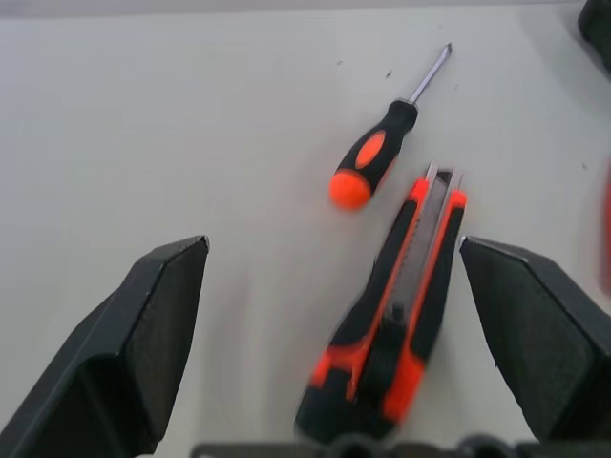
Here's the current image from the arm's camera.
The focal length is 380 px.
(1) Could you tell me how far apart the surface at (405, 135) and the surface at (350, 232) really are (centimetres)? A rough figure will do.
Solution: 7 centimetres or so.
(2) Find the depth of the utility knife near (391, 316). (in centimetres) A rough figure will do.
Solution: 15 centimetres, roughly.
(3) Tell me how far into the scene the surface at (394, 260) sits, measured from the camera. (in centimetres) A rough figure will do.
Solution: That's 16 centimetres.
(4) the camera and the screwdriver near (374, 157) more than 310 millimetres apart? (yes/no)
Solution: no
